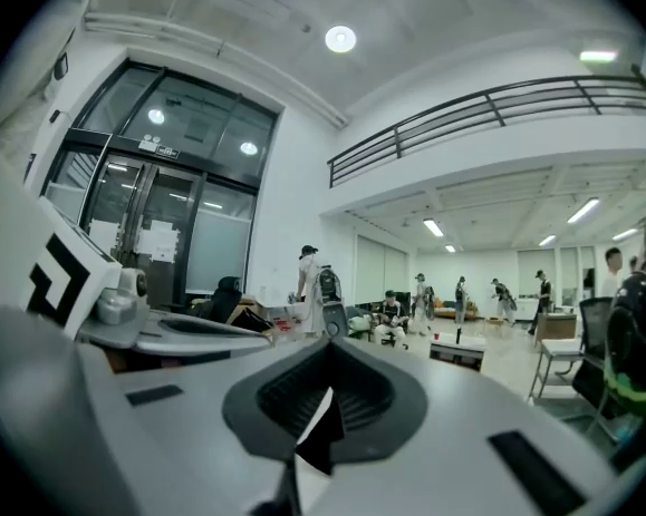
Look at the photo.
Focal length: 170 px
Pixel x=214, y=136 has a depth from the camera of 7.4 feet.
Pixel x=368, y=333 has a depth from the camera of 11.2 feet.
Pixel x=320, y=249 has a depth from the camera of 10.7 feet.
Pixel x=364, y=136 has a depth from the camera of 9.5 feet.
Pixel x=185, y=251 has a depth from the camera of 6.7 feet.
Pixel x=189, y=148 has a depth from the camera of 6.6 feet.
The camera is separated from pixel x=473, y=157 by 4.3 feet.
